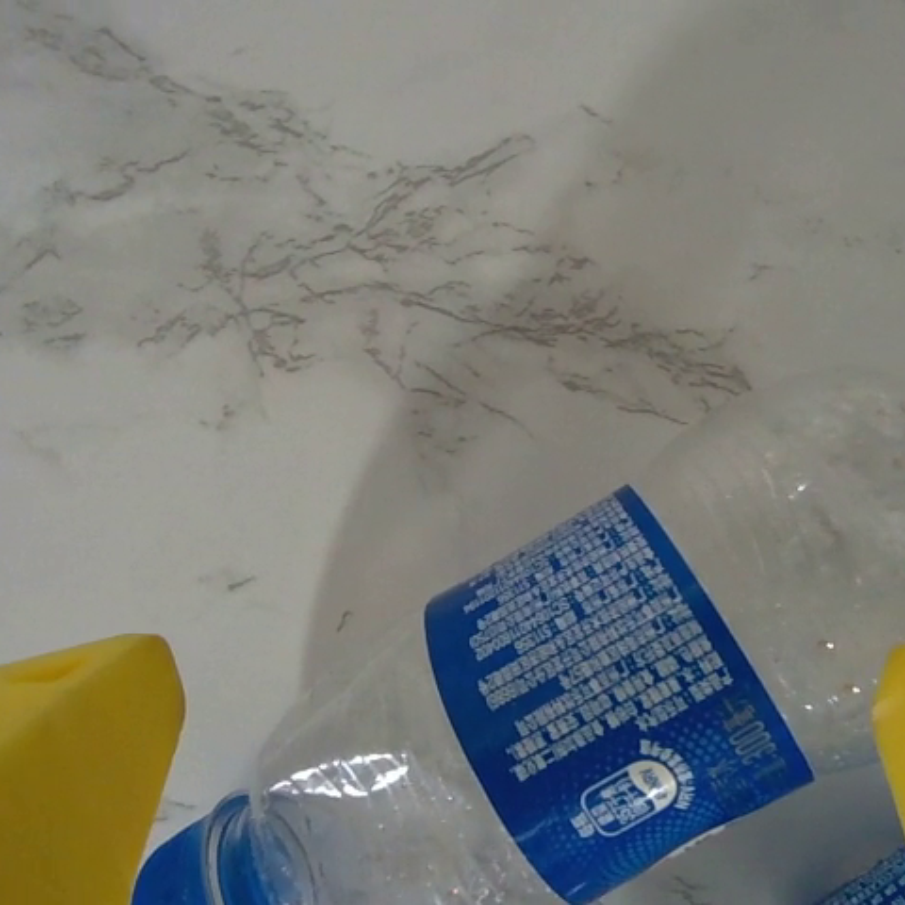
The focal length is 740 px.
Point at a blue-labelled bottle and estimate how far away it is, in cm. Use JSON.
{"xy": [666, 664], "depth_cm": 10.3}
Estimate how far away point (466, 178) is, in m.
0.17
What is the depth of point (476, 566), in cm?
16.2
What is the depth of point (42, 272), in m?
0.17
